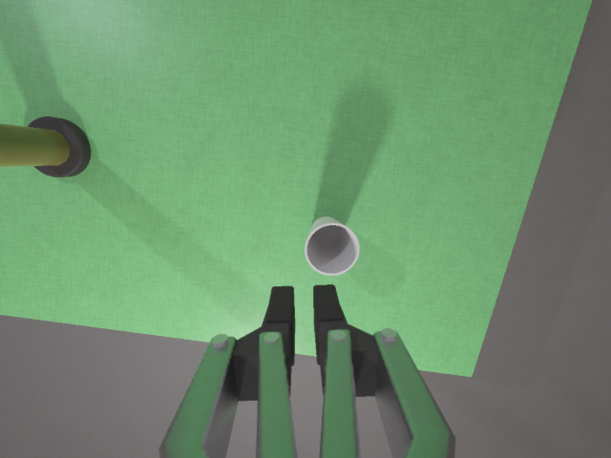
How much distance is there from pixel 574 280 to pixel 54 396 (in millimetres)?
2319

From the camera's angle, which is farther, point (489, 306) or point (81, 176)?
point (489, 306)

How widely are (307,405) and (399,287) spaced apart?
3.651 feet

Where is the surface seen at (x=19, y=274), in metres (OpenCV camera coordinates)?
(-0.494, 0.078, 0.519)

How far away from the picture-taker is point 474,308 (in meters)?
0.541

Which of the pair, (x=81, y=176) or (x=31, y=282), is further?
(x=31, y=282)

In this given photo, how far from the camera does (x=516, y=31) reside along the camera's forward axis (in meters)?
0.443

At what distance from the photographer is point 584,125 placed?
1119 mm

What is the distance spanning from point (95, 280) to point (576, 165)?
5.155 ft

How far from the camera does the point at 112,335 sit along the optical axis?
1291 mm

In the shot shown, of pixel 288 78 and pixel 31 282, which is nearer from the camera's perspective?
pixel 288 78

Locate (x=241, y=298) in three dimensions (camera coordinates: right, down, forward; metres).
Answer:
(-0.114, 0.123, 0.532)

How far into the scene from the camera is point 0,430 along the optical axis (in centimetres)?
139.4

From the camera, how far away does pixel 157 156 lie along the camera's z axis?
478 millimetres

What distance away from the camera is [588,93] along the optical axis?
1094 millimetres

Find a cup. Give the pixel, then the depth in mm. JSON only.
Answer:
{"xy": [331, 247], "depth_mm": 494}

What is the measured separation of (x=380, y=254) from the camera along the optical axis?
51.7cm

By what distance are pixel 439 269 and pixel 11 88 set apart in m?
0.737
